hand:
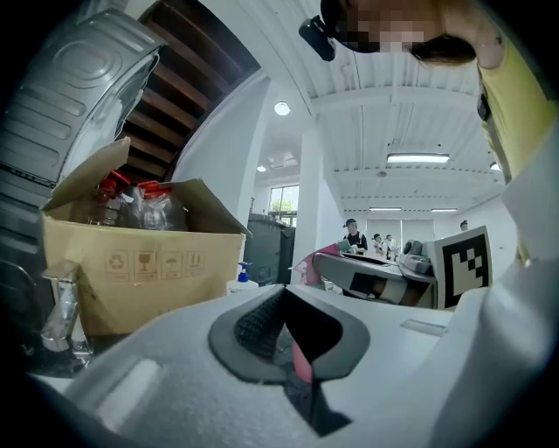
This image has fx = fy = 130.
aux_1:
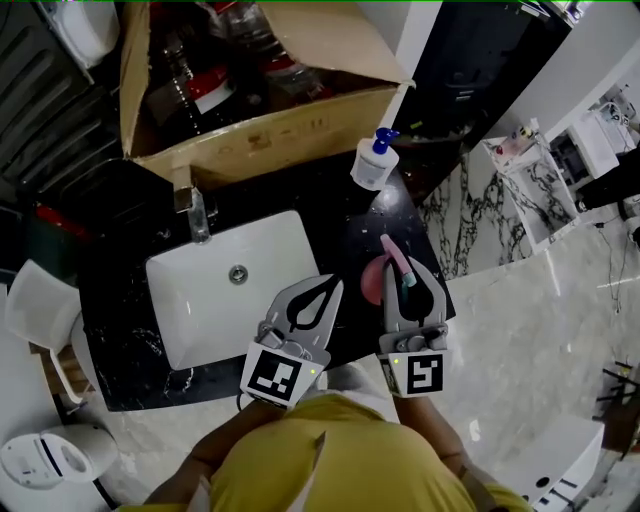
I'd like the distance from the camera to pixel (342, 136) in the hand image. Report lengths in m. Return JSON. {"value_m": 1.85}
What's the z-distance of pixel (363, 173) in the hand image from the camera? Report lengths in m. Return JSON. {"value_m": 2.60}
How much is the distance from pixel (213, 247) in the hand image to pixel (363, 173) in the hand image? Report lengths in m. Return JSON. {"value_m": 3.28}
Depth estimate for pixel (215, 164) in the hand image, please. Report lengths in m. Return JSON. {"value_m": 0.97}
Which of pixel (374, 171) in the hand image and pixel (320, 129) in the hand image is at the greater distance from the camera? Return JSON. {"value": "pixel (374, 171) in the hand image"}
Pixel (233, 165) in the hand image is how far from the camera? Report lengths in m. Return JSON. {"value_m": 0.83}
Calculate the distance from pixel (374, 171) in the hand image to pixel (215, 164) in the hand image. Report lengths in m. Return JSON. {"value_m": 3.07}
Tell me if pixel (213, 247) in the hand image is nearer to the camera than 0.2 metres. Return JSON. {"value": false}
